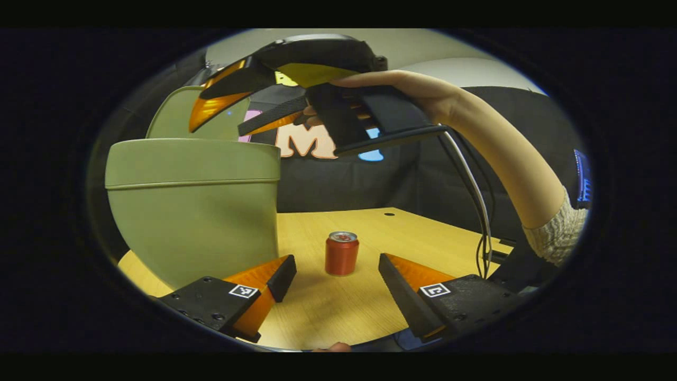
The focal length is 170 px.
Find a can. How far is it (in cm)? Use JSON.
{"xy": [341, 253], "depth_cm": 29.1}
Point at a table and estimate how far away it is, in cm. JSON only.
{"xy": [423, 233], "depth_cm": 60.2}
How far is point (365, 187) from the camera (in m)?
0.939
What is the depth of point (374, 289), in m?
0.267
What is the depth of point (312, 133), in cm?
79.8
